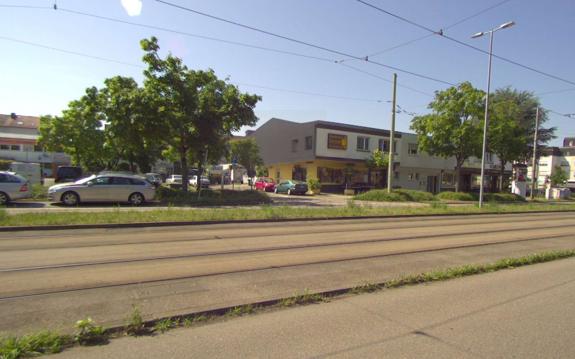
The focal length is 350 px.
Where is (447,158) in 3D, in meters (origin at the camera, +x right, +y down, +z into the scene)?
(20.54, -2.59, 44.84)

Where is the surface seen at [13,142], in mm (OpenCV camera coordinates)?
(-54835, -7085, 69788)

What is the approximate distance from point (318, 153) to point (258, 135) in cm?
1242

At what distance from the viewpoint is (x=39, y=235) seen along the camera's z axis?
7.86m

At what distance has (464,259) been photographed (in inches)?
271

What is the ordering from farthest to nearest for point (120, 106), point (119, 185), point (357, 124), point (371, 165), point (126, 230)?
1. point (371, 165)
2. point (357, 124)
3. point (120, 106)
4. point (119, 185)
5. point (126, 230)

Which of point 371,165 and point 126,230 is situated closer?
point 126,230

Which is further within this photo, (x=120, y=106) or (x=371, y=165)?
(x=371, y=165)

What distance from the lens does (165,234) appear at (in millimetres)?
8421

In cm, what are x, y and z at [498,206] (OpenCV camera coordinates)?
(1230, 150, 2024)

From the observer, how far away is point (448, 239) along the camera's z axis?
9.29 m

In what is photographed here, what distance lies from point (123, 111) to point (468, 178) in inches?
1865

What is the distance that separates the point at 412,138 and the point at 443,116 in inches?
373

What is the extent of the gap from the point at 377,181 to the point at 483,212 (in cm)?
1833

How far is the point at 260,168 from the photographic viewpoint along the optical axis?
157ft

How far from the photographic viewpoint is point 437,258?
698 cm

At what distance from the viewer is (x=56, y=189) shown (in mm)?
15682

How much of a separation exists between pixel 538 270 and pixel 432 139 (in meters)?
28.4

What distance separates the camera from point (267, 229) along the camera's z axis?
9956 mm

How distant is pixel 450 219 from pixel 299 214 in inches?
256

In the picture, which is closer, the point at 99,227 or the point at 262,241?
the point at 262,241

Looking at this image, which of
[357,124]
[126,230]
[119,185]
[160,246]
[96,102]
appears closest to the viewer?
[160,246]

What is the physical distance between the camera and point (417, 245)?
836cm
